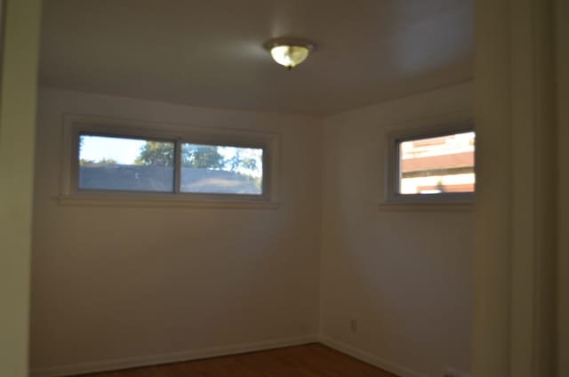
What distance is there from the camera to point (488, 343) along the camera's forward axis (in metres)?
0.47

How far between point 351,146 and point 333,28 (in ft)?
7.36

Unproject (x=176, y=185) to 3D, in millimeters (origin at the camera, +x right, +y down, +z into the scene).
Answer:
(-1029, -30, 4484)

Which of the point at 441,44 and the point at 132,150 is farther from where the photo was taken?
the point at 132,150

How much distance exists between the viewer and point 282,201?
496 cm

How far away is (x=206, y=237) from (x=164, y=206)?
51cm

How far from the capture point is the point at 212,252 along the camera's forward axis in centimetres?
457

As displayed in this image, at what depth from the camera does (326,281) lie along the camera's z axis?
16.5 feet

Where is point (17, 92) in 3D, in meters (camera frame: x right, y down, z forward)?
(-0.29, -0.11, 0.51)

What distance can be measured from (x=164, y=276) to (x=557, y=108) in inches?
167

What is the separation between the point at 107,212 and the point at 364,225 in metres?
2.38

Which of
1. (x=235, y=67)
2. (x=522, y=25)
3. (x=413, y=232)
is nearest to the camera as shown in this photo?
(x=522, y=25)

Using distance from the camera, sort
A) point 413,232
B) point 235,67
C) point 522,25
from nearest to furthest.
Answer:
point 522,25, point 235,67, point 413,232

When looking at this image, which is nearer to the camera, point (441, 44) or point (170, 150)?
point (441, 44)

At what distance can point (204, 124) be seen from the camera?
461 centimetres

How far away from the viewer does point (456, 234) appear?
3.62 m

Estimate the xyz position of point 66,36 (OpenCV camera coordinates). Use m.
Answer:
(-1.28, -0.89, 2.76)

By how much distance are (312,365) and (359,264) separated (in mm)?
1040

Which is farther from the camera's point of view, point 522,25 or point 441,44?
point 441,44

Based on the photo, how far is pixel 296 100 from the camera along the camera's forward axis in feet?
14.5

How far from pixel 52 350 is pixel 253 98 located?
2.74 meters

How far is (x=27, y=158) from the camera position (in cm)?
52

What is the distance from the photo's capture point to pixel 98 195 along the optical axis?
4.13 metres
